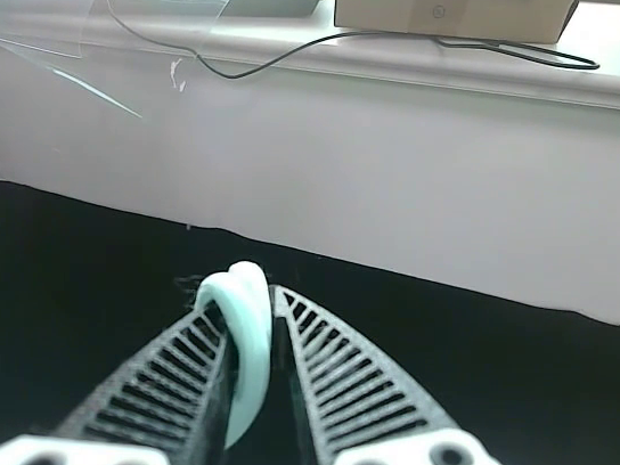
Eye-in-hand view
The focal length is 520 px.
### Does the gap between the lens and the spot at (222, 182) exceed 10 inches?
yep

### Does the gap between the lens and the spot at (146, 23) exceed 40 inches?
nope

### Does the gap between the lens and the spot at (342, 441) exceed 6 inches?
nope

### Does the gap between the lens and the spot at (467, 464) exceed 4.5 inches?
nope

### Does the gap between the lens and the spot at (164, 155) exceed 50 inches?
nope

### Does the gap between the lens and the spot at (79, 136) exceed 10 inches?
yep

